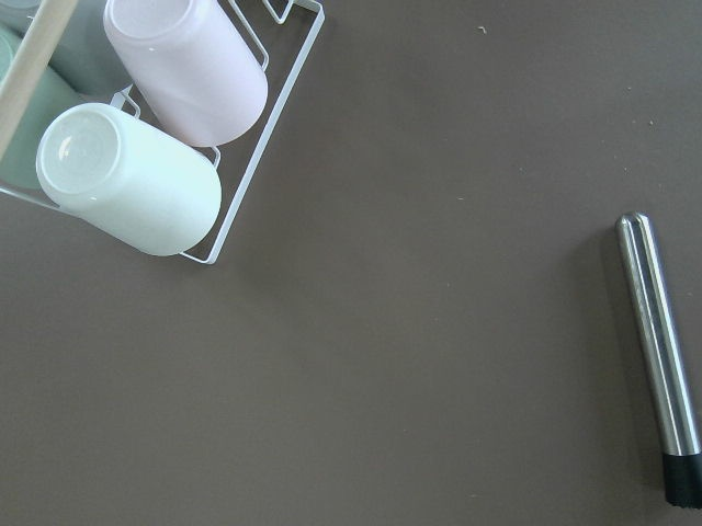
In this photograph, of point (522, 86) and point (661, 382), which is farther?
point (522, 86)

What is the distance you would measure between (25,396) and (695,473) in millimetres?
505

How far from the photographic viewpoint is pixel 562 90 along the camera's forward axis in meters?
0.398

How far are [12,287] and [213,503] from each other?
9.50 inches

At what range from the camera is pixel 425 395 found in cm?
38.6

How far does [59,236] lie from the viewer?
0.421 m

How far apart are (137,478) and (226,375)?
0.106m

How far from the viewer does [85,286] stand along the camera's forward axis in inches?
16.35

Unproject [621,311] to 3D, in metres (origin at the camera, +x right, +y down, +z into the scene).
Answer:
(0.201, 0.034, 0.381)

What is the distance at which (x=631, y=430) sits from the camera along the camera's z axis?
1.222ft

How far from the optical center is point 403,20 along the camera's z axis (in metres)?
0.413

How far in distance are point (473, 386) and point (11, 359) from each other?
0.371 m

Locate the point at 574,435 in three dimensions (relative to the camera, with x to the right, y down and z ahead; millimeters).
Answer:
(164, 125, 375)

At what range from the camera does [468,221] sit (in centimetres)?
39.5

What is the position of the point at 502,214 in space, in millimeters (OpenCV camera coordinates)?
(117, -40, 394)

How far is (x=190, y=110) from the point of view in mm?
294

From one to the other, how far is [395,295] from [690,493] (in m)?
0.243

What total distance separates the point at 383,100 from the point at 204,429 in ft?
0.969

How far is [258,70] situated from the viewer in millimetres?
319

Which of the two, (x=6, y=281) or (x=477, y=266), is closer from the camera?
(x=477, y=266)

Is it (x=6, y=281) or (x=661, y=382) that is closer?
(x=661, y=382)
